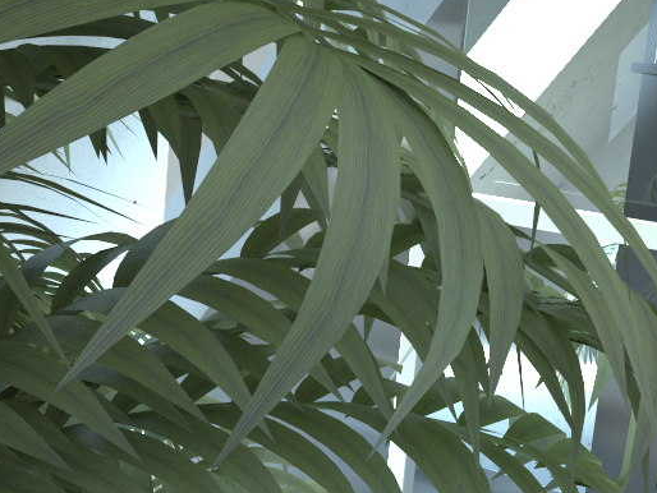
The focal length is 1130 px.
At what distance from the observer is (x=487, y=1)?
62.8 inches

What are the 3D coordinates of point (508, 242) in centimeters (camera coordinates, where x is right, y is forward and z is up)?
(6, 39, 0)

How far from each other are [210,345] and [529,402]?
127 centimetres

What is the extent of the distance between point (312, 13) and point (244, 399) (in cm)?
19

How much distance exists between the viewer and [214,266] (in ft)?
1.41

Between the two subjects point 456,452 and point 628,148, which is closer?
point 456,452

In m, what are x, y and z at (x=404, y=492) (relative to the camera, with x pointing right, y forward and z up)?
(0.11, 1.60, -0.35)

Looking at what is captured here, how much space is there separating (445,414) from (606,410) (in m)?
0.26

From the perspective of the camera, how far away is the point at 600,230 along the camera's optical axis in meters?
1.39

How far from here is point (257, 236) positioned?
18.3 inches

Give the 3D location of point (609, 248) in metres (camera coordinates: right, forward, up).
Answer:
(0.38, 1.52, 0.00)

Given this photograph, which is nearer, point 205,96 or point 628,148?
point 205,96

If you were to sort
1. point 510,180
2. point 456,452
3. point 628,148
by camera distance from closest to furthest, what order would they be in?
1. point 456,452
2. point 628,148
3. point 510,180

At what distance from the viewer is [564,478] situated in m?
0.48

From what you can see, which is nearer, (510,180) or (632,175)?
(632,175)

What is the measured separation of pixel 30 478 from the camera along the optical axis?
1.38 feet

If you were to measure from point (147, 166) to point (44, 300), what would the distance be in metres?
1.29

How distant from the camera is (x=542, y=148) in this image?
209 mm

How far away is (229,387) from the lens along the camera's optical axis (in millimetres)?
393

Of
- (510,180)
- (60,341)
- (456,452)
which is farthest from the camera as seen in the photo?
(510,180)

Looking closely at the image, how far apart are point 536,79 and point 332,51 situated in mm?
1390

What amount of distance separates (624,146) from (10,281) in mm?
1267

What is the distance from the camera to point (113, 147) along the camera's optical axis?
2.05 meters
